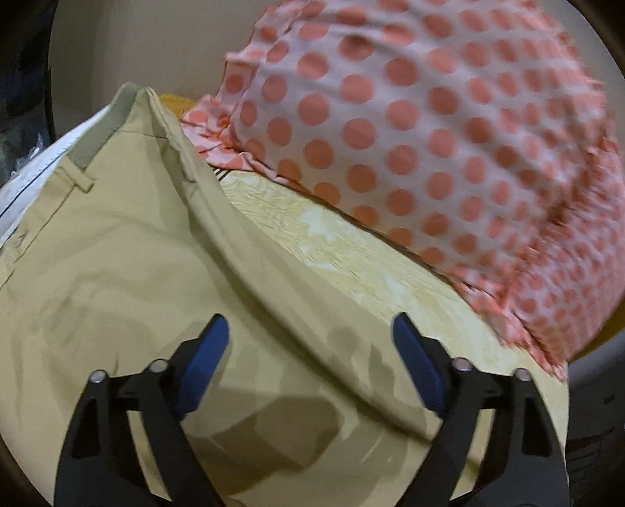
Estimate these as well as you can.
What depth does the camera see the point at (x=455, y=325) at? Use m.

Approximately 0.205 m.

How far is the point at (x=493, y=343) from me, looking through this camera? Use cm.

Approximately 21.6 cm.

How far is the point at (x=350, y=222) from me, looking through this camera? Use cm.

Approximately 22.4 cm.

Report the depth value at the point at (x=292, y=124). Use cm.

Approximately 20.2 cm.

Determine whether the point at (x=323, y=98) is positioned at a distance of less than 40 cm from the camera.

Yes.

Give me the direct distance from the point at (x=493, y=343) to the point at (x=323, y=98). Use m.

Approximately 0.329 m.

